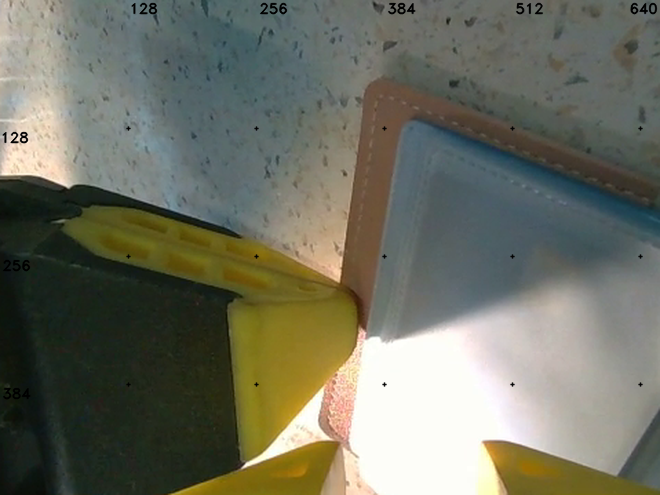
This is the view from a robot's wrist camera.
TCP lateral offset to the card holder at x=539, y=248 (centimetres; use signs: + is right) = 2.0
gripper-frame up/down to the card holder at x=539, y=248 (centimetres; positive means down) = -3.7
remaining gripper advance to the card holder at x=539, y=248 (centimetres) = 1.1
